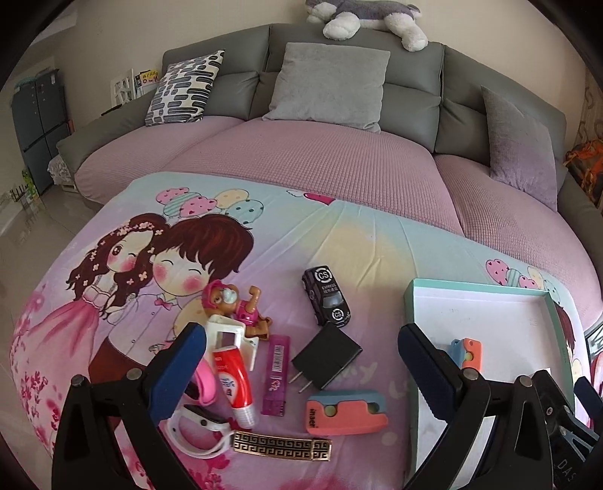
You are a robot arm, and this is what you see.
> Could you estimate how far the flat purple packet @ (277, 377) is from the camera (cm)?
18.6 cm
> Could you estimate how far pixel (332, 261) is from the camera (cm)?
28.3 cm
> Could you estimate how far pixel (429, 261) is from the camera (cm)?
28.7 cm
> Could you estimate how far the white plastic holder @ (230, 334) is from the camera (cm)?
18.5 cm
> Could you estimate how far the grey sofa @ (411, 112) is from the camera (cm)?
65.8 cm
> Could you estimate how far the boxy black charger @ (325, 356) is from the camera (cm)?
18.6 cm
